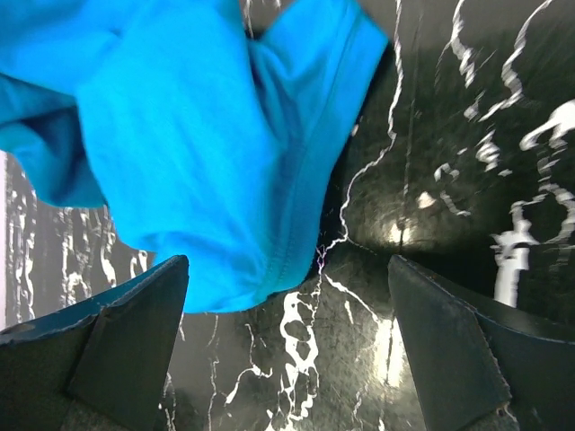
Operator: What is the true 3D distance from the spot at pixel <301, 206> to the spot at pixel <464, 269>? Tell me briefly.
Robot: approx 74 mm
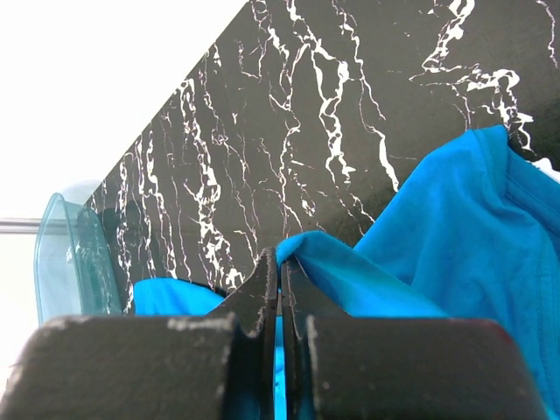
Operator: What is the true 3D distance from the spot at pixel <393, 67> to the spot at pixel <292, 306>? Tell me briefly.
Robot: approx 265 mm
